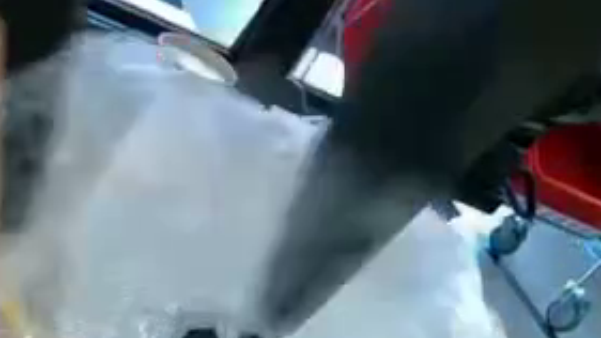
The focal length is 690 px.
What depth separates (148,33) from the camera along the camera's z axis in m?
0.496

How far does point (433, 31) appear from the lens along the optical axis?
10.5 centimetres

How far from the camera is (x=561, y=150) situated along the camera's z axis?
7.697 ft

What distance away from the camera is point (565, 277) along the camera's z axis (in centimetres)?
267.4
